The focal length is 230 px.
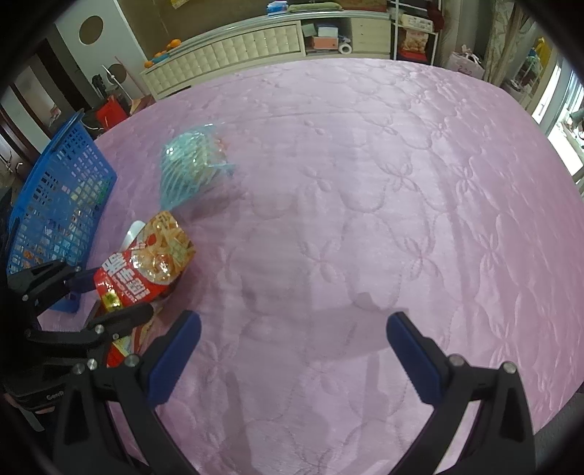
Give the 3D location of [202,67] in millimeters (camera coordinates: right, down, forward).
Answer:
(-599, -1197, 1019)

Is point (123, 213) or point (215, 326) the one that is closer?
point (215, 326)

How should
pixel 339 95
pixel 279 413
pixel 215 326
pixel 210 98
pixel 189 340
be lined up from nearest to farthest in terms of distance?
pixel 189 340
pixel 279 413
pixel 215 326
pixel 339 95
pixel 210 98

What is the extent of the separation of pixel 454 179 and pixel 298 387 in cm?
21.0

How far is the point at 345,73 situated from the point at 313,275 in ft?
1.013

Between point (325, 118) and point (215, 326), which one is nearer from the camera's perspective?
point (215, 326)

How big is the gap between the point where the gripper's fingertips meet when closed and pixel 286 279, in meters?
0.025

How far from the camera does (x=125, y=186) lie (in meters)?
0.231

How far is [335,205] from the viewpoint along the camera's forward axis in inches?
6.48

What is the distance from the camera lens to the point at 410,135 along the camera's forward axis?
18.4cm

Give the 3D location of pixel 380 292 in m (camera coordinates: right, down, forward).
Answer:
(0.056, 0.028, 0.134)

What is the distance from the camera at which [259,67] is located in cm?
30.5

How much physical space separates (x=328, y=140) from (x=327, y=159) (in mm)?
26

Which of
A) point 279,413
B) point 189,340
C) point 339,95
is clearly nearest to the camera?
point 189,340

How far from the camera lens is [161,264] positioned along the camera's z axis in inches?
5.64

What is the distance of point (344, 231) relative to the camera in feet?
0.507

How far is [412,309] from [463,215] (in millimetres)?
93

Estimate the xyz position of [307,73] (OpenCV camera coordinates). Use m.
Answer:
(0.023, -0.271, 0.267)

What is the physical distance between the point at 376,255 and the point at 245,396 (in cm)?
12.9

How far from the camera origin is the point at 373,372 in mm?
115

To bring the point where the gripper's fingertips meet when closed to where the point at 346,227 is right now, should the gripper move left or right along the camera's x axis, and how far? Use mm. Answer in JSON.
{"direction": "right", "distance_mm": 37}

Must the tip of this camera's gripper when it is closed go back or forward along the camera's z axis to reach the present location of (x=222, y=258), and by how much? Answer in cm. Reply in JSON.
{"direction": "forward", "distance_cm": 3.3}

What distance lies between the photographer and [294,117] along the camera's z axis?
218mm

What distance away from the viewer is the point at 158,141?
25.7 centimetres

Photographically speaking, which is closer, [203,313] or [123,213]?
[203,313]

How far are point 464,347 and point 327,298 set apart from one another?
0.346 feet

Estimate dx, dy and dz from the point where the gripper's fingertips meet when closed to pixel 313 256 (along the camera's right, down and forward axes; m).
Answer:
(0.013, -0.031, 0.022)
